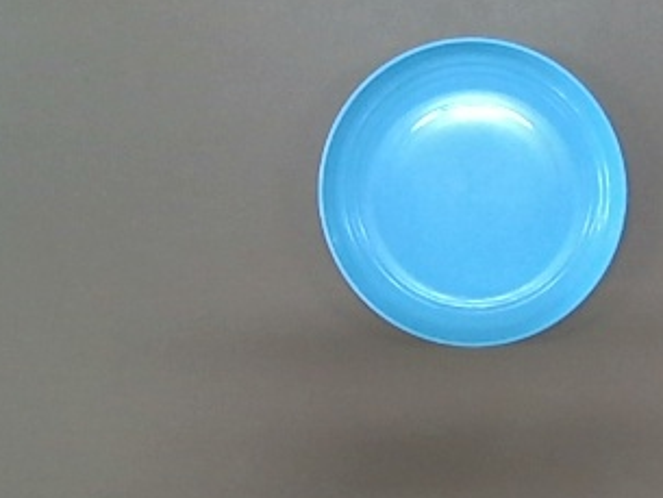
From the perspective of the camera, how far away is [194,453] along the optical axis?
62.4 centimetres

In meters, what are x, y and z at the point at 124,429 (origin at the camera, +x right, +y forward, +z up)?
(-0.146, 0.630, -0.130)

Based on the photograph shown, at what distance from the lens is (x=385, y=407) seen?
23.34 inches

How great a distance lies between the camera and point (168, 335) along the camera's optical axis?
2.013ft

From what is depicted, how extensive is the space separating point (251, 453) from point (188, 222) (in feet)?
0.56

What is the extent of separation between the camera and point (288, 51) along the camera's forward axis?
0.57 meters

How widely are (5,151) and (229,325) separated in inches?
7.38

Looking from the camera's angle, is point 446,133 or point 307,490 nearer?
point 446,133

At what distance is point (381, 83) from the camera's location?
0.55 meters

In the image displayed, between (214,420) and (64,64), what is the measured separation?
260 mm

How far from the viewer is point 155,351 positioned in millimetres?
617

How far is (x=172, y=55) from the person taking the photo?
0.58 metres

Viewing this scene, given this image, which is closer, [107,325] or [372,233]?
[372,233]

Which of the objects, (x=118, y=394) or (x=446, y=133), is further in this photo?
(x=118, y=394)

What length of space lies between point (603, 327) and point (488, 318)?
0.08 metres

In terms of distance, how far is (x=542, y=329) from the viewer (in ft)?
1.77

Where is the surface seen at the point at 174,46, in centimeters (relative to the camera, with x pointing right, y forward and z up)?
(-9.9, 58.3, 13.0)

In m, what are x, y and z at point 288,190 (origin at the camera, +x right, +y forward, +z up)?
(-0.027, 0.583, 0.039)

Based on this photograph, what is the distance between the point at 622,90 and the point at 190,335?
0.34m

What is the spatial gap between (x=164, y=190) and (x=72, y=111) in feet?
0.25

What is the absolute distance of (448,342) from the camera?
55.3 cm
